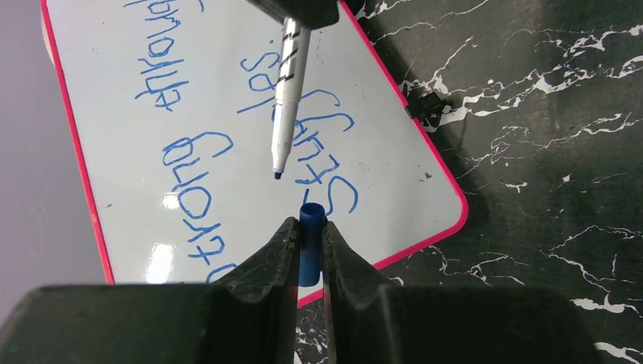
The depth of the point at x=201, y=182 is 285 mm.
The straight-line distance between the point at x=169, y=46 and the point at x=477, y=257 is 365 mm.
The camera is separated from the point at x=331, y=158 by 291 mm.
The camera depth at the point at x=477, y=257 is 304 mm.
